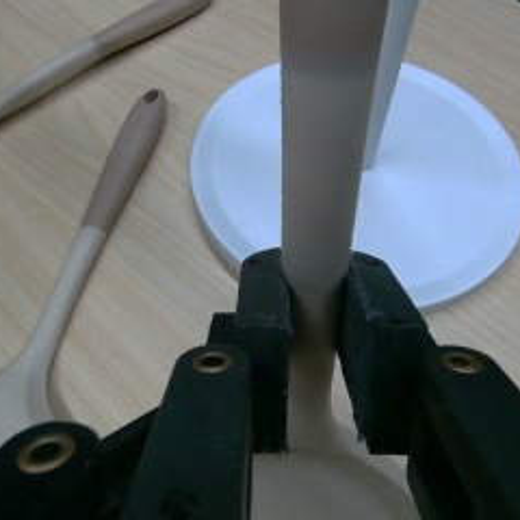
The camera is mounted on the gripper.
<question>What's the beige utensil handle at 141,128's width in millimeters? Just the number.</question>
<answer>21</answer>
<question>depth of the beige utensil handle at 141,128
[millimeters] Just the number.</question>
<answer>300</answer>
